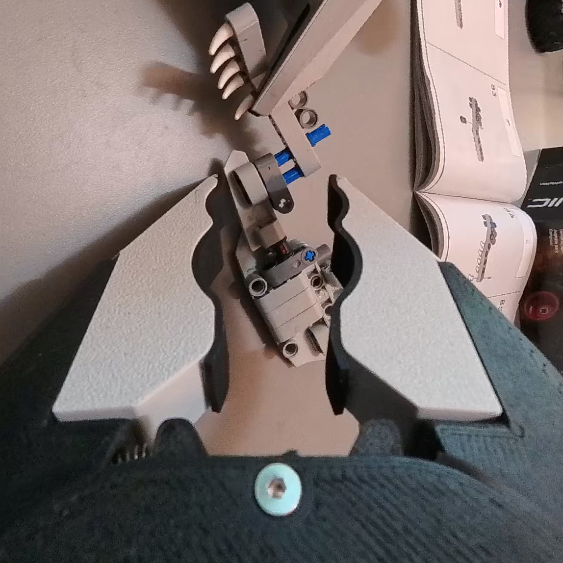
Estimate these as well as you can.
**Of the two, the point at [284, 368] and the point at [20, 343], which one is farther back? Answer in a sentence.**
Of the pair the point at [284, 368] and the point at [20, 343], the one farther out is the point at [284, 368].

**Estimate how far from the lens the point at [544, 39] is. Answer in a sentence.**
Relative to the camera, the point at [544, 39] sits at a depth of 31.3 cm.

**What's the depth of the point at [81, 147] in this frame? Answer in a sentence.**
The estimated depth of the point at [81, 147] from the camera is 12.0 cm.

**Tell me if the point at [209, 86] is farther away than the point at [432, 236].**
no

**Less than 3 cm from the camera: is that where the point at [445, 331] is?**
no

**Estimate how far the point at [20, 343] lies from the point at [445, 331] in the physical scene. Answer in a sentence.**
The direct distance between the point at [445, 331] and the point at [20, 343] works out to 11.5 cm.

**Not the pixel distance, the real one: how far is the point at [432, 236] from the point at [209, 86]? Answer in a sentence.**
distance from the point at [432, 236] to the point at [209, 86] is roughly 15.0 cm

